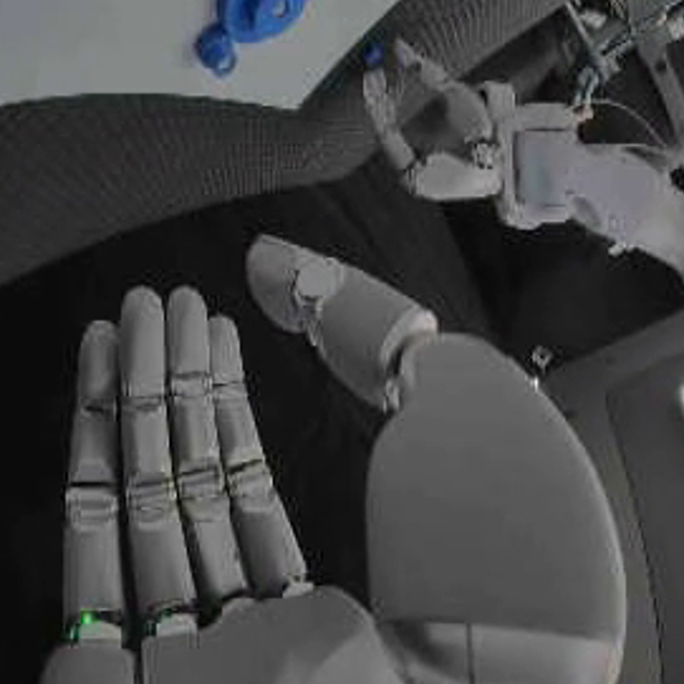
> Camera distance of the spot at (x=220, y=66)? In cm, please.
17.0 centimetres
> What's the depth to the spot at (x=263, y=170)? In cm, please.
42.6 centimetres
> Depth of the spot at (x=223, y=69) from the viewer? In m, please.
0.173 metres
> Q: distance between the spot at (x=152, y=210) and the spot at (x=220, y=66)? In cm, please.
17.4 centimetres
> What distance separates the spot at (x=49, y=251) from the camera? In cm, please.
20.7 centimetres
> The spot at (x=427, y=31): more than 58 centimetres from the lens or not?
no
